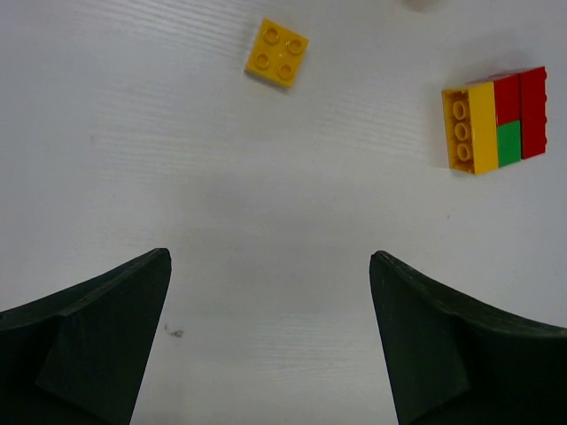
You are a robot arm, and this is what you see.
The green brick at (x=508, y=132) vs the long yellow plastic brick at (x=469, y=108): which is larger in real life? The long yellow plastic brick.
